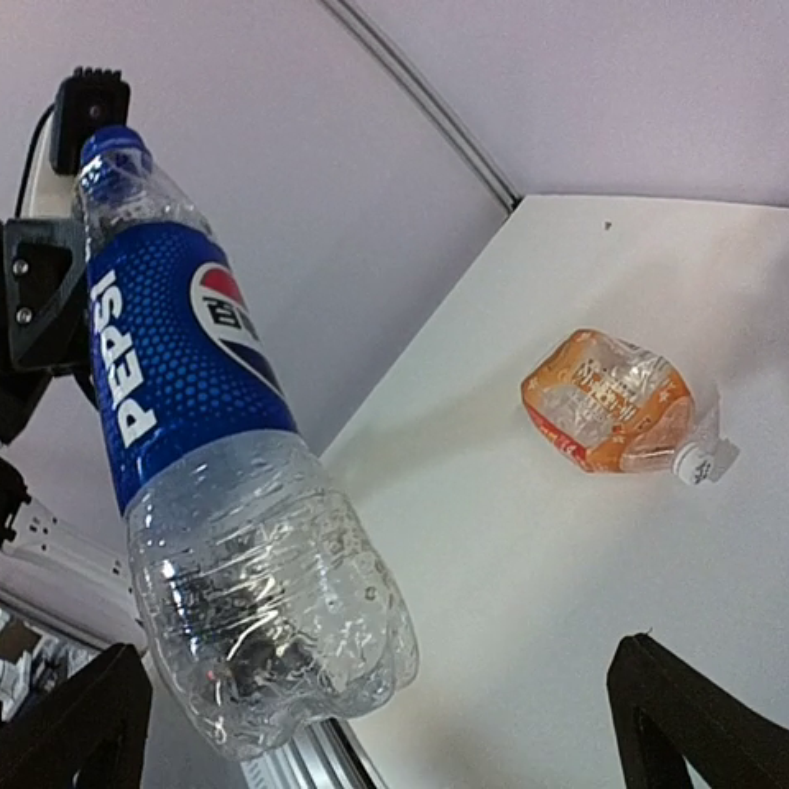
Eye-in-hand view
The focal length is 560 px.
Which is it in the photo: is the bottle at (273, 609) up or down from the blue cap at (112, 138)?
down

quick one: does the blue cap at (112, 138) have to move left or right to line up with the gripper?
right

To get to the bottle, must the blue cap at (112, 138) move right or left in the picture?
right

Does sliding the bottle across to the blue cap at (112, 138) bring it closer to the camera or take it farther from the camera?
farther

